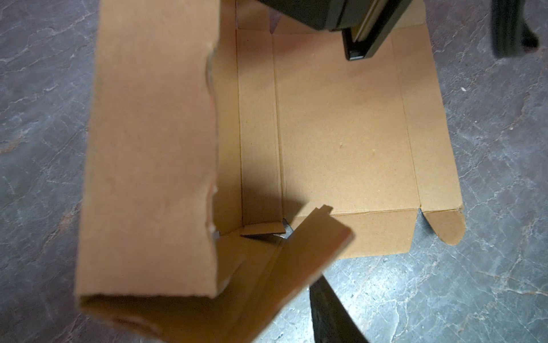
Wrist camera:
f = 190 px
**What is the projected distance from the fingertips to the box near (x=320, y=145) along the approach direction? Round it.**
Approximately 12 centimeters.

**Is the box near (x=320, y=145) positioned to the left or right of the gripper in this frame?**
Right.

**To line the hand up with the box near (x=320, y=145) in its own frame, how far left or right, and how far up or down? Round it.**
Right: 5 centimeters and up: 2 centimeters.

